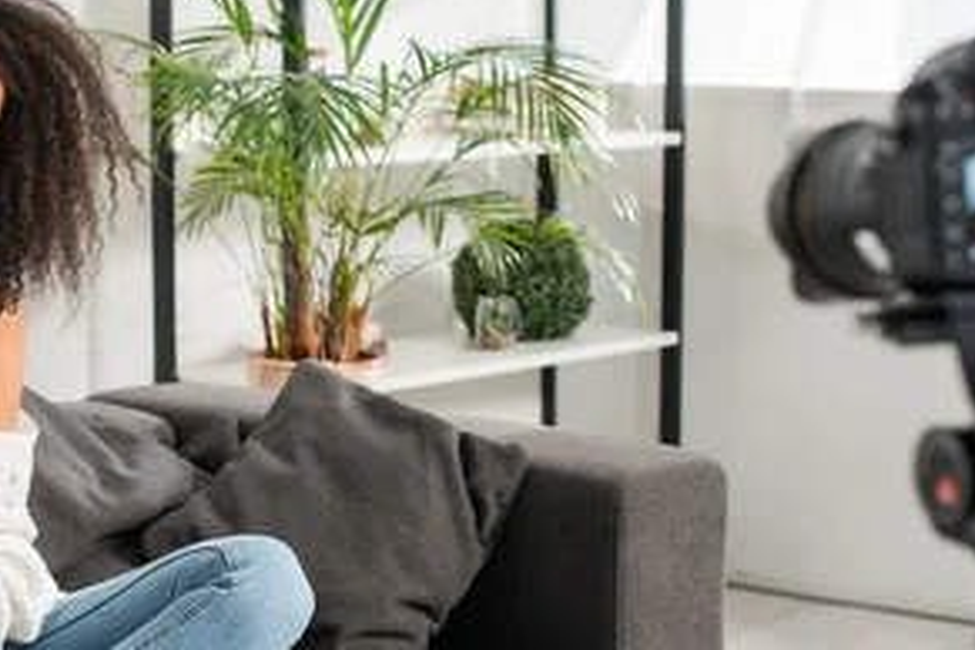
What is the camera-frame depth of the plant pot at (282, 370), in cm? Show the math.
Opposite edges: (246, 368), (380, 372)
Physical span across the view ≈ 18.6 cm
Apparent span = √((380 - 246)² + (372 - 368)²) = 134 px
Focal length ≈ 2770 px
Distance from the camera = focal length · physical span / apparent span = 2770 · 18.6 / 134 = 384.5 cm
